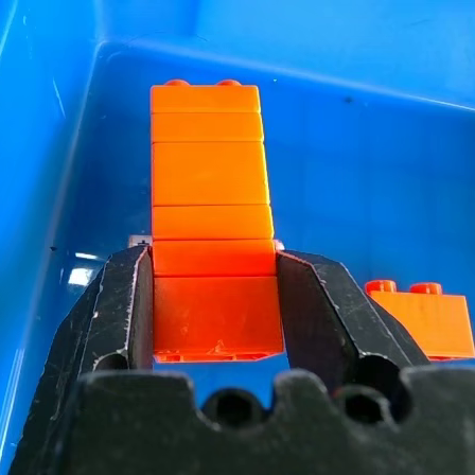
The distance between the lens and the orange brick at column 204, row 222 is 10.5 cm.
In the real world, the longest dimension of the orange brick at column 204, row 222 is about 3.0 cm.
